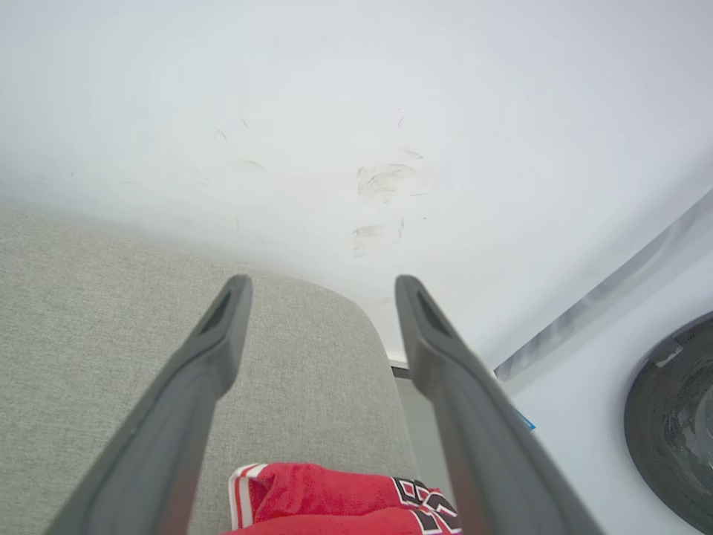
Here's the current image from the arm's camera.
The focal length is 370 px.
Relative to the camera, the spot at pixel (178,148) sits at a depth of 46 cm.
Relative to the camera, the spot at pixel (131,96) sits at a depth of 41 cm.
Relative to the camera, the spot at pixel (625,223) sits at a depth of 65 cm.
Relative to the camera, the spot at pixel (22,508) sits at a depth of 18 cm.
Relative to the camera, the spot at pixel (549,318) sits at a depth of 81 cm.
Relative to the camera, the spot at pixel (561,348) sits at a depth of 73 cm.
